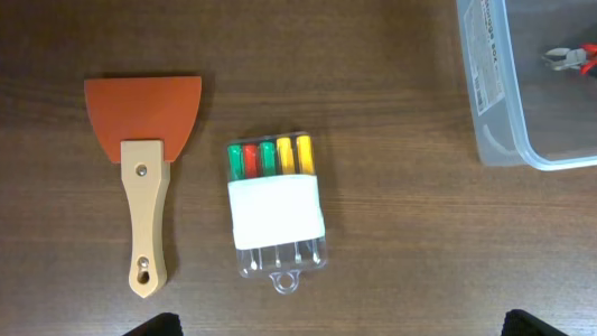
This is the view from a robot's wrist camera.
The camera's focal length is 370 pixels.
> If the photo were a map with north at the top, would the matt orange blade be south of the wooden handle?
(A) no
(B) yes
A
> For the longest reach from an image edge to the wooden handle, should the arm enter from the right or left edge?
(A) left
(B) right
B
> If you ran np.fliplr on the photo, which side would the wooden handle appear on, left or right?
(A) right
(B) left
A
